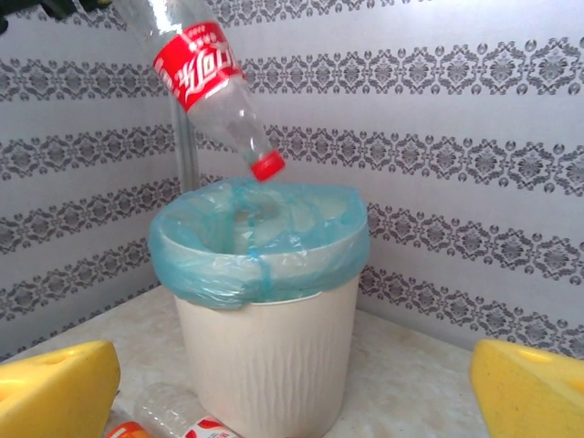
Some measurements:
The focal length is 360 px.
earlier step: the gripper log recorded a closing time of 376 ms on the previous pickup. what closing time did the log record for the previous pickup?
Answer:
the log recorded a closing time of 376 ms.
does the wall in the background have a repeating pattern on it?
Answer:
yes, it has rows of dark ornate patterns on a lighter background.
Tell me whether the jaws would still fall short of the light blue-green plastic bag near column 255, row 265 once pushed 20 inches along their axis.
Answer:
no
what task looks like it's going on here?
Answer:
putting empty bottles in the trash
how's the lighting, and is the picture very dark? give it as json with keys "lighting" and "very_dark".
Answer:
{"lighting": "bright and fairly even", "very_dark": false}
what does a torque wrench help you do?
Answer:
it helps you tighten a bolt or nut to a specific torque.
